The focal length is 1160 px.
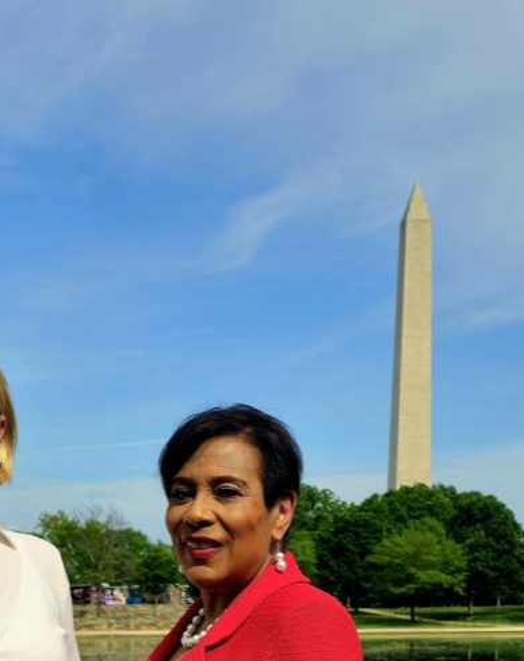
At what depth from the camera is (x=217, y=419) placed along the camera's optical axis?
2085mm

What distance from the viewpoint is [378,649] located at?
3013cm

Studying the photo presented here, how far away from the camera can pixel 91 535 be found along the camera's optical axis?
45.0 metres

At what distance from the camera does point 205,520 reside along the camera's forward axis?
2.00 metres

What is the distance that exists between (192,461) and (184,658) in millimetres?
350

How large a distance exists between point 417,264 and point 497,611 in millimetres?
15903

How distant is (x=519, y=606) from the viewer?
52608mm

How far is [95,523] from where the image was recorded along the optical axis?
4543 cm

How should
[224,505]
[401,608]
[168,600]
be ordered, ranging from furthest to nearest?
1. [401,608]
2. [168,600]
3. [224,505]

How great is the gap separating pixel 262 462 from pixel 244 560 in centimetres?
18

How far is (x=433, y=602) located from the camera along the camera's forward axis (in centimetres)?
5005

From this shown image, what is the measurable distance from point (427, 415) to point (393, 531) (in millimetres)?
4846

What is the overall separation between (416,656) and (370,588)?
62.8ft

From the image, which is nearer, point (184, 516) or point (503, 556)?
point (184, 516)

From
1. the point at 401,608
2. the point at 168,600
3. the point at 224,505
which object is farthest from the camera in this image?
the point at 401,608

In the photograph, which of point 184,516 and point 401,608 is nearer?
point 184,516

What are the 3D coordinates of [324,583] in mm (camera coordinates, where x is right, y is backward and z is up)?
(2620, -47818, -10533)

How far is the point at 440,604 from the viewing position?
166 ft

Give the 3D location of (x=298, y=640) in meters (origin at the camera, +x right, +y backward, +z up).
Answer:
(0.06, -1.82, -0.49)

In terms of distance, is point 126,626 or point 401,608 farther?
point 401,608

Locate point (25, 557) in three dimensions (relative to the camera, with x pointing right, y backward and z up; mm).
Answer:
(-485, -2322, -464)

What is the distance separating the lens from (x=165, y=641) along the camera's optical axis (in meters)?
2.17

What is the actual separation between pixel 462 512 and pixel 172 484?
163 ft
